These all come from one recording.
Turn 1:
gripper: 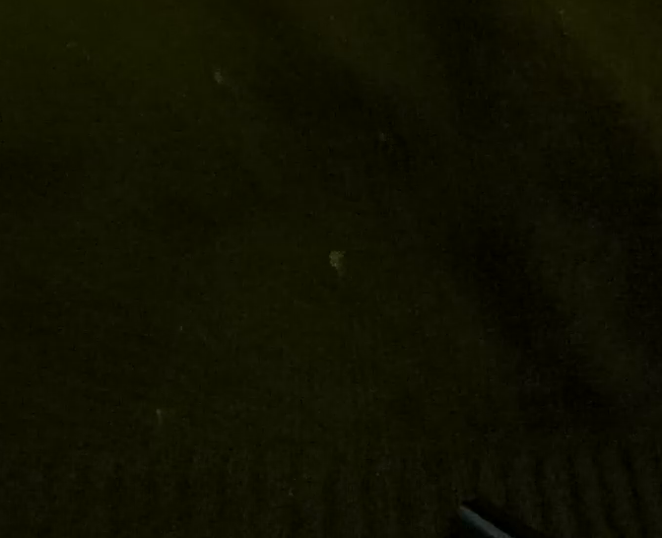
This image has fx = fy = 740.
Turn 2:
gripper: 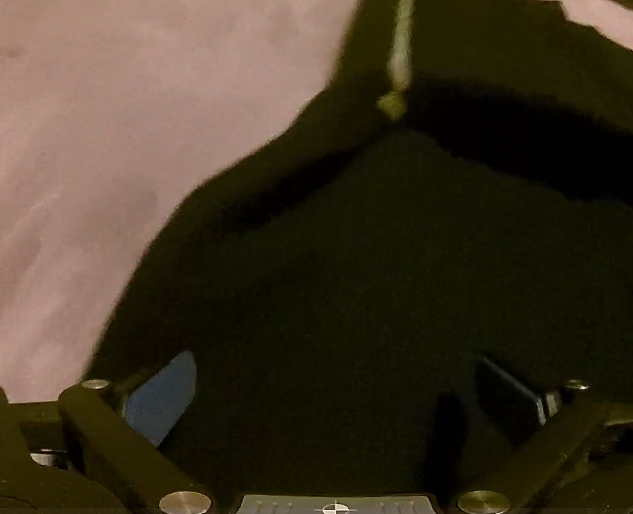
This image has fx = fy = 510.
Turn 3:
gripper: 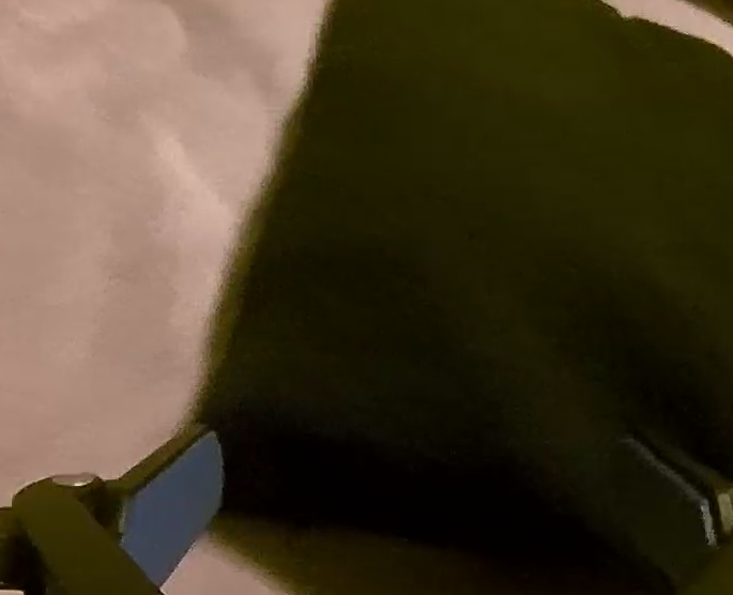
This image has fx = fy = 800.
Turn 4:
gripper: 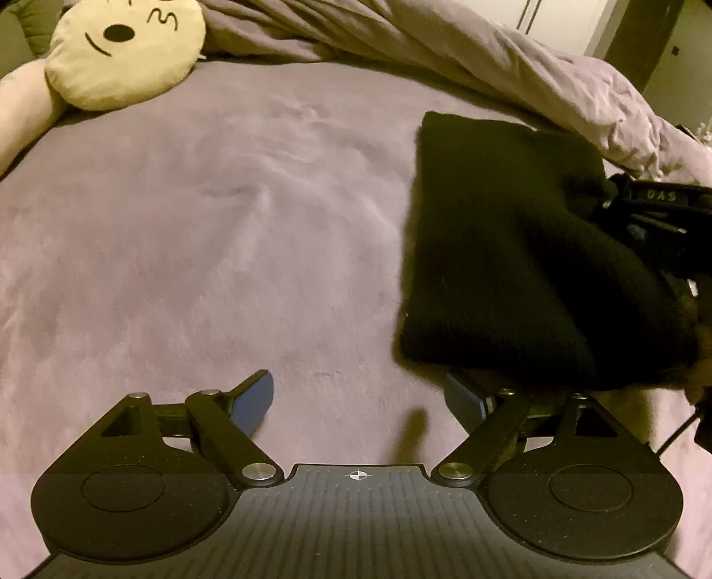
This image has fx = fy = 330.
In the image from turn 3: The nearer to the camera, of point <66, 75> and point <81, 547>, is point <81, 547>.
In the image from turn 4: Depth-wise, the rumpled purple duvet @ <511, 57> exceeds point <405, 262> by 16.1 cm.
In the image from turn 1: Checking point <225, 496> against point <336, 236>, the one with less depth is point <225, 496>.
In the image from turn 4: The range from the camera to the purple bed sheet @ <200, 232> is 22.6 cm.
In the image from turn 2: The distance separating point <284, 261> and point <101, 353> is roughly 7.0 cm.
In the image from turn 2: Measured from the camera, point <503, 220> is 21.2 cm away.
